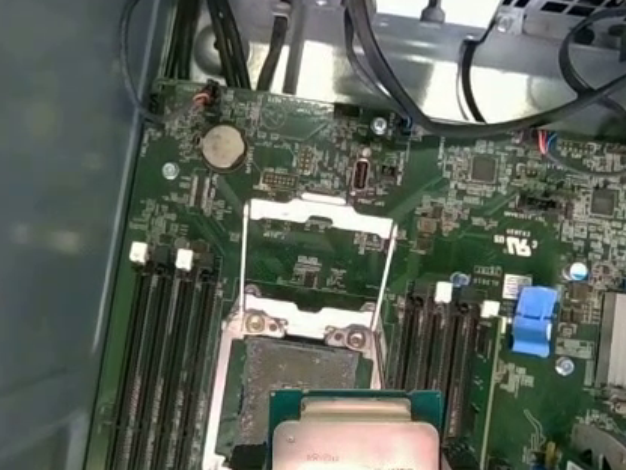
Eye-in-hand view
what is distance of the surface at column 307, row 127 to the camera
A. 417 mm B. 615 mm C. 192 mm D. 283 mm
D
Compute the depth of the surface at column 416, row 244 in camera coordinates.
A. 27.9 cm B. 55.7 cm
A
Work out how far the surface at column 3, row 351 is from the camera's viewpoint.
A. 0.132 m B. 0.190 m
B
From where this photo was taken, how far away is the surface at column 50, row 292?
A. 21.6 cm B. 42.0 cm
A
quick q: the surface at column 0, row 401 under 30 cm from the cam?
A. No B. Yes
B
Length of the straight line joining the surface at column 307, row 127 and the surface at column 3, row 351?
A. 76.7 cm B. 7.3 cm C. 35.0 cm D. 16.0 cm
D
